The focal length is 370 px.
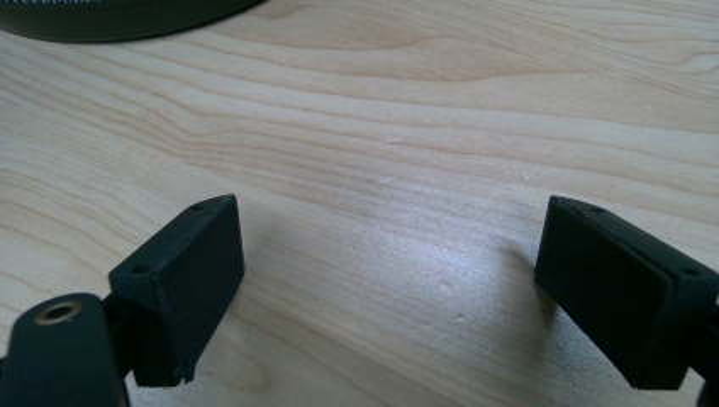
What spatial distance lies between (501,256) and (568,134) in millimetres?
52

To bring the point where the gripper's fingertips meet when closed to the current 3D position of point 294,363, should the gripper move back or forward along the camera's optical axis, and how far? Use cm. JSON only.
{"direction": "back", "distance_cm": 2.2}

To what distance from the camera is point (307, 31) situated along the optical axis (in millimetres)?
145

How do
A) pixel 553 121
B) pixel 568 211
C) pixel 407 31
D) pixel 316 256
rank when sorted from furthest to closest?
pixel 407 31 → pixel 553 121 → pixel 316 256 → pixel 568 211

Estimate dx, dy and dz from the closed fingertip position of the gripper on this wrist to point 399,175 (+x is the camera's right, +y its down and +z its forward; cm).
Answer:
(0.4, -1.5, 0.3)

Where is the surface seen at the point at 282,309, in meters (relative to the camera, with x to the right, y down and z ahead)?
(-0.020, 0.028, 0.097)

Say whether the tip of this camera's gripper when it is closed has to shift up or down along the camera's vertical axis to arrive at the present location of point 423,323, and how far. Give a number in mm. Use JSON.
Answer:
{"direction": "down", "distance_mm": 24}

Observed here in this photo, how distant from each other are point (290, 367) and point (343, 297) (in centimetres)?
2.1

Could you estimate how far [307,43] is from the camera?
14.2 centimetres

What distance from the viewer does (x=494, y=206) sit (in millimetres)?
110

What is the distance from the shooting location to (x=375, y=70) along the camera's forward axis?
5.35 inches

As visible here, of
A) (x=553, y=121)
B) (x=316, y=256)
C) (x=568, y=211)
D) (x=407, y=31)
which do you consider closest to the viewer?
(x=568, y=211)

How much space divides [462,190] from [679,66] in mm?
102

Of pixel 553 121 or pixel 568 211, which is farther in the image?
pixel 553 121

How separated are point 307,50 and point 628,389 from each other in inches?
5.64

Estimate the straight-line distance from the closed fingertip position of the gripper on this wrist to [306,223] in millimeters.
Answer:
25

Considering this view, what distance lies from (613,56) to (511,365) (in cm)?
12.2

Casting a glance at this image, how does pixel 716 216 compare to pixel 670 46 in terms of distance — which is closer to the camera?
pixel 716 216

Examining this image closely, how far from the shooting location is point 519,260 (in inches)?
4.04

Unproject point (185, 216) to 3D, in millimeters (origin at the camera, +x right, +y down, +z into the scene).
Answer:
(-36, 3, 77)

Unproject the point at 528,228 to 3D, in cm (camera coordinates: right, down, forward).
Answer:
(4.9, 0.7, 10.7)

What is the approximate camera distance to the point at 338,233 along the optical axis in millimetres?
106

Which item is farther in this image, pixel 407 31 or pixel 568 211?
pixel 407 31

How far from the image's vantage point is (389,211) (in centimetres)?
11.0

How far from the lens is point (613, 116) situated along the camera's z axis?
12.6cm

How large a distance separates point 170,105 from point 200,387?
92mm

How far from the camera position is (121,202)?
0.111 m
